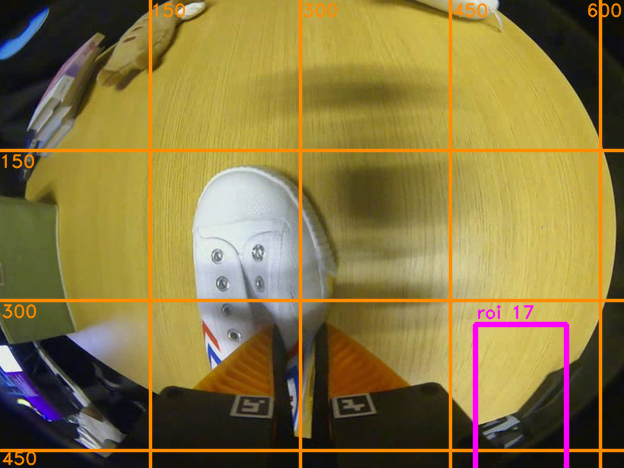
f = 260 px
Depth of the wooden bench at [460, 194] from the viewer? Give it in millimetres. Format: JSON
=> {"result_mm": 141}
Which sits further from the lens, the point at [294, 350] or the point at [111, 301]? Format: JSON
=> {"result": "point at [111, 301]"}
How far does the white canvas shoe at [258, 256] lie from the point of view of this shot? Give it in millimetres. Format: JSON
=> {"result_mm": 136}
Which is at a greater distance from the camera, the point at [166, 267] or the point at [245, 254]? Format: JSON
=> {"result": "point at [166, 267]"}
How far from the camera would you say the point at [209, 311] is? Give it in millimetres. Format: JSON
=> {"result_mm": 146}
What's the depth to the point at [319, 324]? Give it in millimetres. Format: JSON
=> {"result_mm": 139}
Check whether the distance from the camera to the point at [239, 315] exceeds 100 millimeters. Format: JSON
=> {"result": true}
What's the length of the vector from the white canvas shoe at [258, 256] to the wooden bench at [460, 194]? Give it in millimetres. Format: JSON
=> {"result_mm": 131}
